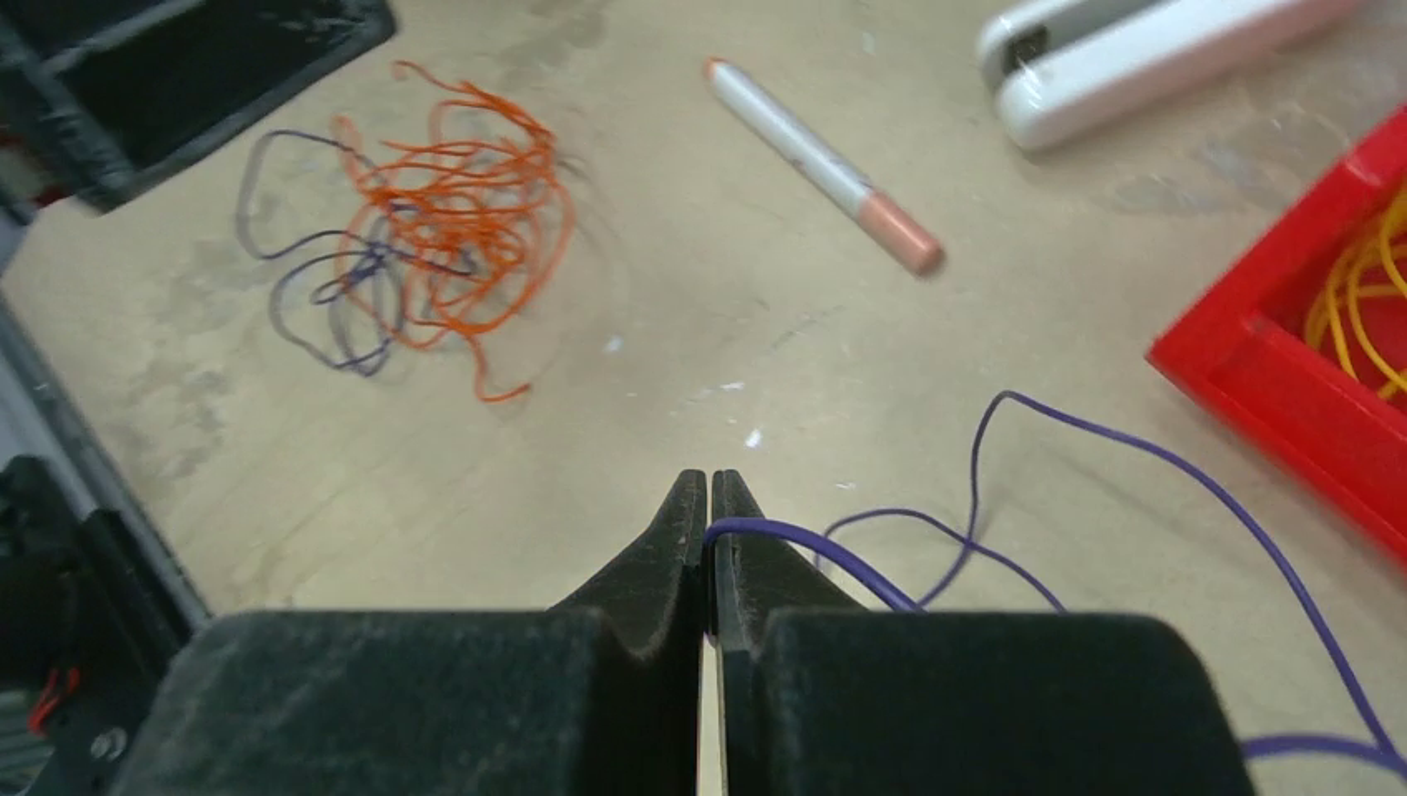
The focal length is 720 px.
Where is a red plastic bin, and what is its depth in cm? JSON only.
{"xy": [1233, 355], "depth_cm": 17.8}
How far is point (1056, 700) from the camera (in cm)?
3.1
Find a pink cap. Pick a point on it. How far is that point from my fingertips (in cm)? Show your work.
Where the fingertips would meet: pixel (709, 483), depth ≈ 15.0 cm
Pink cap: pixel (881, 219), depth ≈ 24.9 cm
Ahead = object depth − fingertip depth = 24.9 − 15.0 = 9.9 cm
Right of the fingertips ≈ 5.9 cm
Down from the fingertips ≈ -8.1 cm
Total distance = √(ahead² + right² + down²) = √(9.9² + 5.9² + (-8.1)²) = 14.1 cm
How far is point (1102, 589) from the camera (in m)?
0.215
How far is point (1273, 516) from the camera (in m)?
0.203
